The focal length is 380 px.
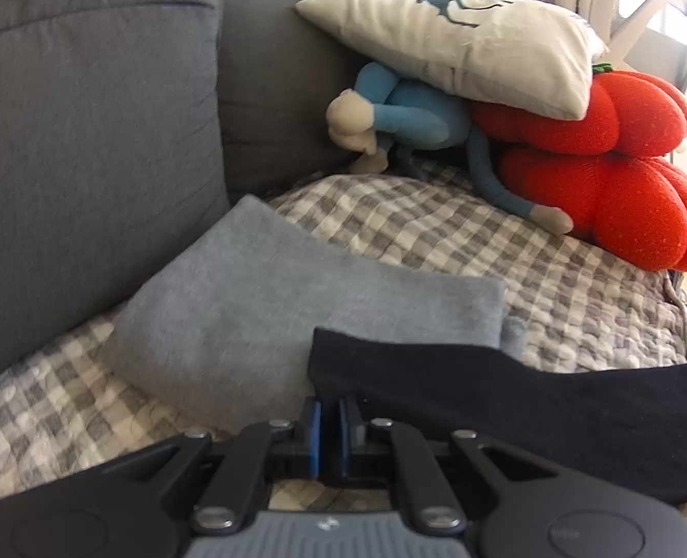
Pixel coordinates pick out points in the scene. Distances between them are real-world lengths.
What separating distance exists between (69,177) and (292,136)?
0.898 feet

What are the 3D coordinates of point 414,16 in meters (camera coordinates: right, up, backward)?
(0.090, 0.326, -0.388)

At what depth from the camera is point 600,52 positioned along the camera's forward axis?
417 millimetres

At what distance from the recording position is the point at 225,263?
0.27 metres

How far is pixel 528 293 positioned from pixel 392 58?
31.6cm

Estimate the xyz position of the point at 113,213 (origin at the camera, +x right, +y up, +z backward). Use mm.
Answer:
(-170, 53, -249)

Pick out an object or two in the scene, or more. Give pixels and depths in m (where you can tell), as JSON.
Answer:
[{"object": "black fabric sleeve", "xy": [538, 415]}, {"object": "dark grey fabric sofa", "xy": [50, 132], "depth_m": 0.198}]

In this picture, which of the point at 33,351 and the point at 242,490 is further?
the point at 33,351

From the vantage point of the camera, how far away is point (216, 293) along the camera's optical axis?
243mm

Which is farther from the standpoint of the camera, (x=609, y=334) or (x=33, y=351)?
(x=609, y=334)

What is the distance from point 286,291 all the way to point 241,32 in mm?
337

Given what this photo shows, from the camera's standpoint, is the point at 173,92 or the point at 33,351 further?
the point at 173,92

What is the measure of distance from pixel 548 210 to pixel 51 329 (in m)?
0.49

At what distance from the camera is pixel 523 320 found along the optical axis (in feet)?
0.89

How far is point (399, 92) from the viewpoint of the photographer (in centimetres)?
46.2

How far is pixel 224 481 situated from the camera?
2.62 inches

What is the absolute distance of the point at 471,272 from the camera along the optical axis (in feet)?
1.08

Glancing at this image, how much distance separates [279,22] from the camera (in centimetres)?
40.9
